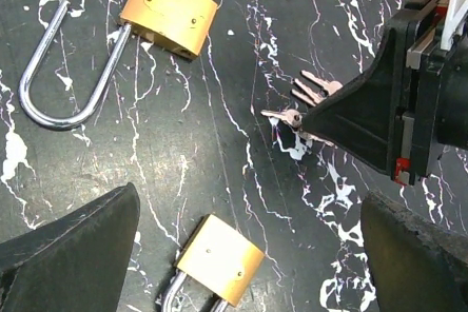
Question: In the photo, does the big lock at pixel column 171, row 11 appear to the left of the hand?
Answer: Yes.

Question: Would the gripper still be short of the mid lock at pixel column 220, row 259 after advancing 6 cm in the direction it points?
Answer: No.

Question: How far is it, along the gripper's heading, from the fingertips to the big lock at pixel column 171, row 11, in cm?
Answer: 16.4 cm.

Question: What lateral offset separates the mid lock at pixel column 220, row 259 from the gripper's fingertips, in cm?
Answer: Left: 1.8 cm.

